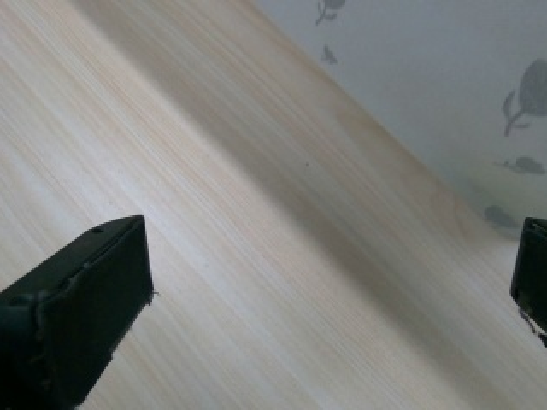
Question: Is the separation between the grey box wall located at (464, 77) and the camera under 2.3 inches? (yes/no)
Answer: No

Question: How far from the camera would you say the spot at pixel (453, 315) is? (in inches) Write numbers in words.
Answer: Eight inches

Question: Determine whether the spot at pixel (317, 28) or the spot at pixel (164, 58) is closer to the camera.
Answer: The spot at pixel (317, 28)

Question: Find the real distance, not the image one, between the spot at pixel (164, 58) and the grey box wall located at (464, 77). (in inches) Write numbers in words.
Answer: Eight inches

